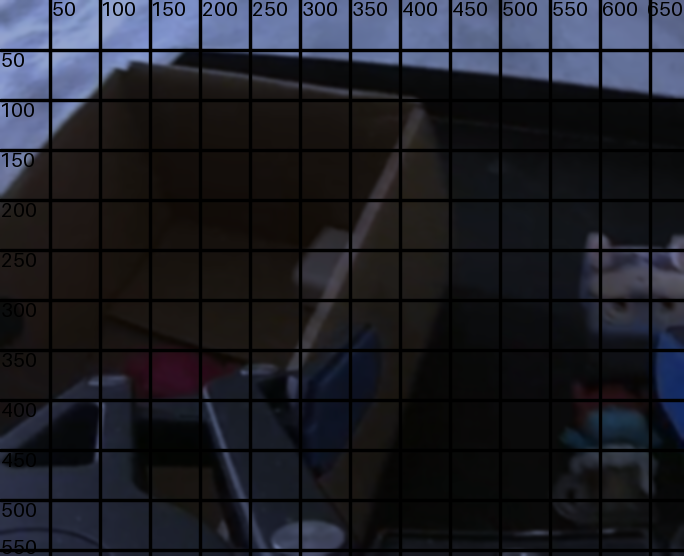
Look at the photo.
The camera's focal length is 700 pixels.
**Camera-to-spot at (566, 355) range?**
25.9cm

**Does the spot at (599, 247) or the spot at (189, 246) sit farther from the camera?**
the spot at (189, 246)

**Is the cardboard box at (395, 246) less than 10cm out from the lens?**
no

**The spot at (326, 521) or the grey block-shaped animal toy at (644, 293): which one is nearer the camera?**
the spot at (326, 521)

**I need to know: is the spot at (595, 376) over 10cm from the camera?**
yes

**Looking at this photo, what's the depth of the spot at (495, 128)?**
34.8cm

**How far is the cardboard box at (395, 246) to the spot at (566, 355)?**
9.1cm

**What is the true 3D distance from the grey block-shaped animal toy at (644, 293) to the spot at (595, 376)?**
3.6cm

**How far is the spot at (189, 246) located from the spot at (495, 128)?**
16.6cm

